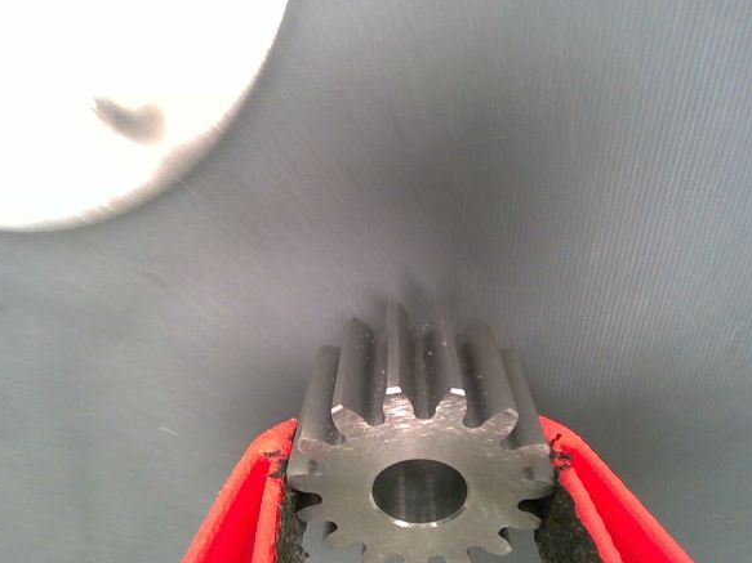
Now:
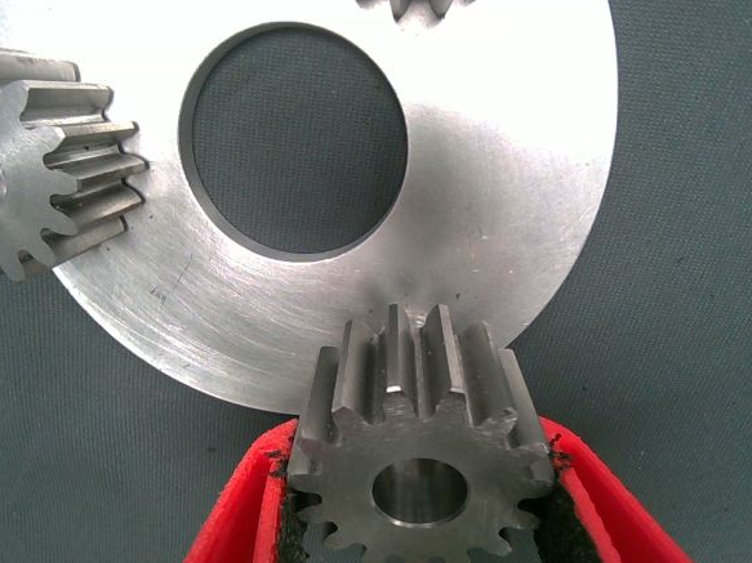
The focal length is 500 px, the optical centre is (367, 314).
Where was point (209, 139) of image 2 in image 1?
out of view
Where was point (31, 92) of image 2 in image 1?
out of view
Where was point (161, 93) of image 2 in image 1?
out of view
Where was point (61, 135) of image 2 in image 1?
out of view
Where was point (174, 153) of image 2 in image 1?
out of view
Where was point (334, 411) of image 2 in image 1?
on the gripper
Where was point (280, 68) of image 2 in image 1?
out of view
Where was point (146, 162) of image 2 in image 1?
out of view
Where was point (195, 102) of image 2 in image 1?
out of view
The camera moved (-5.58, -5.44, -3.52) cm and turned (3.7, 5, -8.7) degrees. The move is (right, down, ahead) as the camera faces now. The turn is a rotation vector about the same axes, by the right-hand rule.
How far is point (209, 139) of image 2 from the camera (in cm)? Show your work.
Match in image 1: out of view, so can't triangulate
Estimated depth ~ 11.5 cm
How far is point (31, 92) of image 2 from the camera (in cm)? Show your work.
Match in image 1: out of view, so can't triangulate
Estimated depth ~ 8.4 cm
